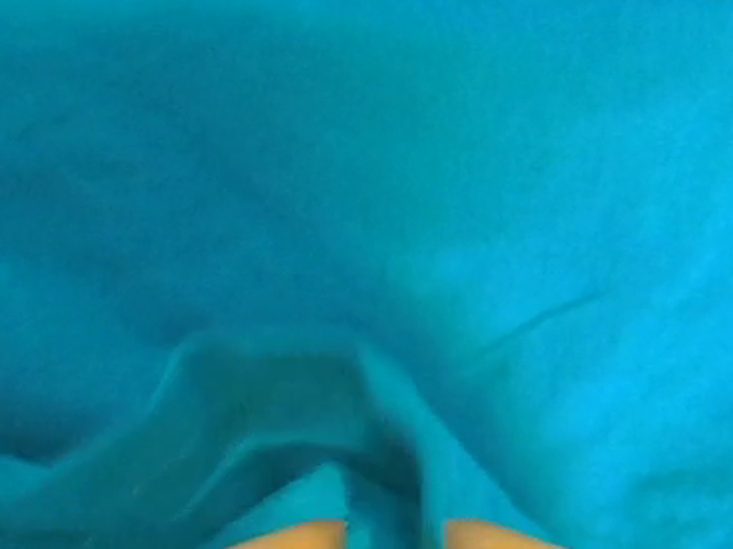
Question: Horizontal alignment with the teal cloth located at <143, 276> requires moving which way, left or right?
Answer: left

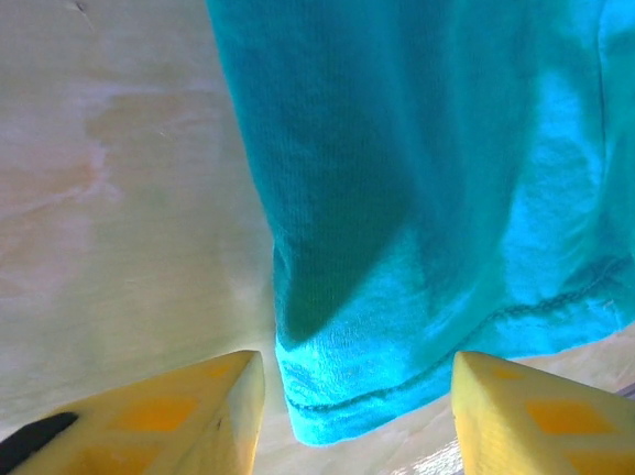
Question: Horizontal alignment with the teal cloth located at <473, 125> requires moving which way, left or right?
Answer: right

